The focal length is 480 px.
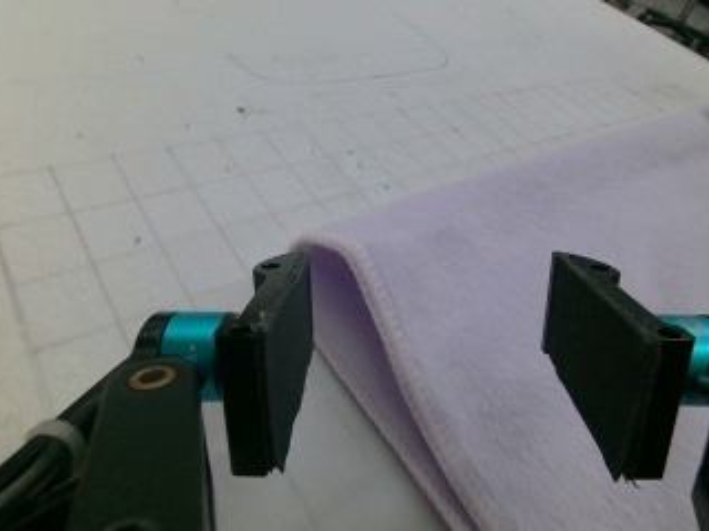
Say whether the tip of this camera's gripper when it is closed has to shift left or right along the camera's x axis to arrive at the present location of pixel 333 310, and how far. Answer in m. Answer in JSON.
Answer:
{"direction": "left", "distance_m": 0.022}

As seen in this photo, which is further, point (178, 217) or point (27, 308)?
point (178, 217)

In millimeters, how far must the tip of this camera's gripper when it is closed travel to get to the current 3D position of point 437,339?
34

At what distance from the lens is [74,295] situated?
138 mm

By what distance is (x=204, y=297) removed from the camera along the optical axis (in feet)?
0.481

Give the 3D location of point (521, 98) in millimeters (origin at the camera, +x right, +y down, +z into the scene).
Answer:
(106, -106, 298)

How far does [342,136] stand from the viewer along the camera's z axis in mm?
223

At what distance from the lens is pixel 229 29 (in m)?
0.269

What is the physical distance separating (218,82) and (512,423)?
196mm

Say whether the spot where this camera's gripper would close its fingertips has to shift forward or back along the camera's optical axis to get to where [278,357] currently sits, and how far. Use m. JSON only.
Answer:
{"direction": "back", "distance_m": 0.036}

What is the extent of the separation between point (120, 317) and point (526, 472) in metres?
0.119

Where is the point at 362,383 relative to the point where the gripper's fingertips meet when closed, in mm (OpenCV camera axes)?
(-14, 26, 24)

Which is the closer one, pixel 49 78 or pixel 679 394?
pixel 679 394

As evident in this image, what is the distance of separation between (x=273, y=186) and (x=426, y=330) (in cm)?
8.5

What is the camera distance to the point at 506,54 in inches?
13.56

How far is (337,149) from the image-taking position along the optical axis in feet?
0.706

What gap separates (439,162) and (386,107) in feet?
0.158

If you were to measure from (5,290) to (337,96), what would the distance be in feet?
0.555

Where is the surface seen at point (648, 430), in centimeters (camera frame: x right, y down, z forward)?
(4.4, 2.5, 6.9)

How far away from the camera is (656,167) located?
263 mm

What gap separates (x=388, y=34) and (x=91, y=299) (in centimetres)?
26.0

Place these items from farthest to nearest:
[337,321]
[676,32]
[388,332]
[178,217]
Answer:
[676,32], [178,217], [337,321], [388,332]

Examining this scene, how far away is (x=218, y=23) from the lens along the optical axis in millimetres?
272

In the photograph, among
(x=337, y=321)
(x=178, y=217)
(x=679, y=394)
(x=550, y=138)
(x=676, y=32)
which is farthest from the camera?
(x=676, y=32)

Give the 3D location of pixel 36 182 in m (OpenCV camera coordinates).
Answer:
(-0.104, -0.027, 0.164)

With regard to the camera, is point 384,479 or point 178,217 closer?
point 384,479

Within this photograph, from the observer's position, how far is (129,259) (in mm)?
150
